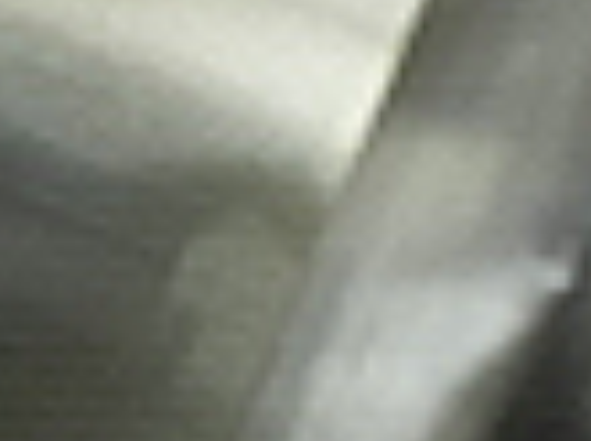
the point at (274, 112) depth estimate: 20.6 cm
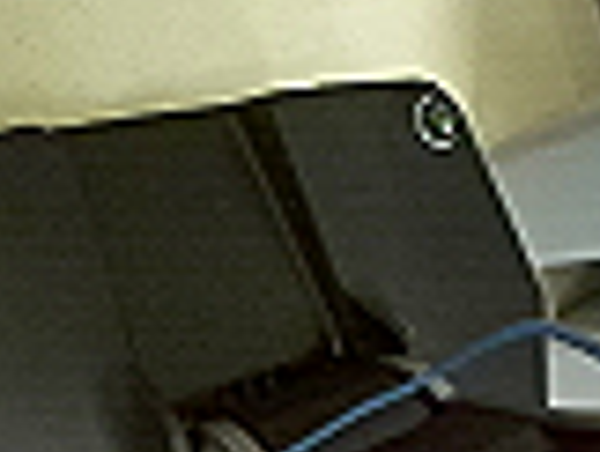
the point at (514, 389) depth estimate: 64.8 cm
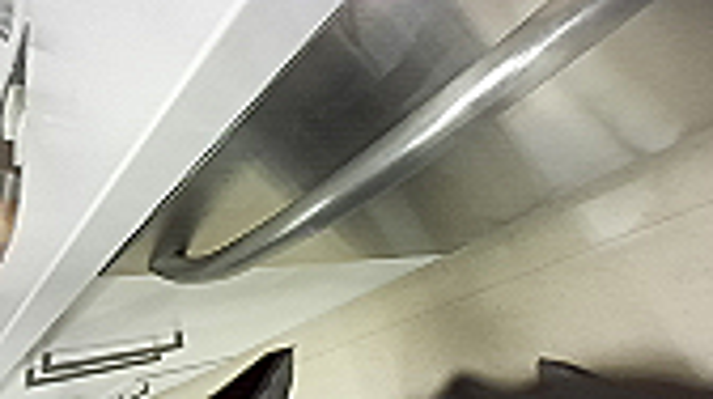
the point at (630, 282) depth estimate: 76.5 cm
